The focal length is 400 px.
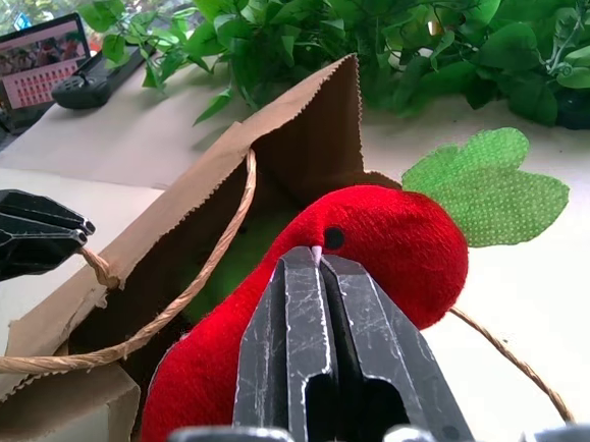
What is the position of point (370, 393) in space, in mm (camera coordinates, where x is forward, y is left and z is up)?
(60, -11, -26)

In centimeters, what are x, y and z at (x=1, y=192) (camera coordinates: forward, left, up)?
(16.1, 12.1, 1.2)

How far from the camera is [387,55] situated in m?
0.391

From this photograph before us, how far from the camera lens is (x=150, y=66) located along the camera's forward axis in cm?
57.4

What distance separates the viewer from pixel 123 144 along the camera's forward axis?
504 mm

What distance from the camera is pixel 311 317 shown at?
68 millimetres

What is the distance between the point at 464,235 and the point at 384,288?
2.9 cm

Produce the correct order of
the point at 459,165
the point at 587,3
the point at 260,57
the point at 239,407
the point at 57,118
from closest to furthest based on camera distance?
the point at 239,407, the point at 459,165, the point at 587,3, the point at 260,57, the point at 57,118

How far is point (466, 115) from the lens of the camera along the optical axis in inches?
14.81

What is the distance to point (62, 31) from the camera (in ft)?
2.505

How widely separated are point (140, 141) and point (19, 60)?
549mm

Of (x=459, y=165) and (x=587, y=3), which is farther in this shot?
(x=587, y=3)

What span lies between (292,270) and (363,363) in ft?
0.096

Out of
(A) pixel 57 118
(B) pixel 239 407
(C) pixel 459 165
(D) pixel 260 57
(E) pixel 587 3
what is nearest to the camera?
(B) pixel 239 407

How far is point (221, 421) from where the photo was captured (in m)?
0.082

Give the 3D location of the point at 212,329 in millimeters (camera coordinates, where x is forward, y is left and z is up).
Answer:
(99, 20, -27)

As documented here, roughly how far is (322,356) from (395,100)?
36.8 cm

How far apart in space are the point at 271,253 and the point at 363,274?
34mm

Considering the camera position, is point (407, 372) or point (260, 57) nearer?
point (407, 372)

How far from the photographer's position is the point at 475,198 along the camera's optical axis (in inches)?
4.39

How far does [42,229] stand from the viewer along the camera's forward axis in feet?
0.504

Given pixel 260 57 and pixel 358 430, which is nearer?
pixel 358 430

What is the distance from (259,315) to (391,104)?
0.366m
